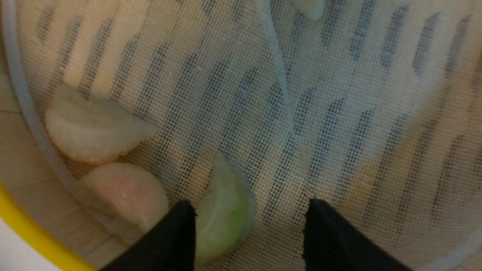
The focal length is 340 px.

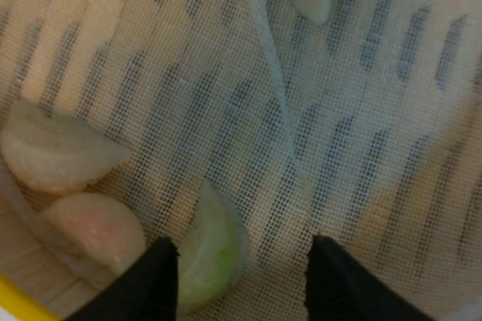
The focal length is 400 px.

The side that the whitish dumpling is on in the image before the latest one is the left.
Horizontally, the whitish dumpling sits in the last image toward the left.
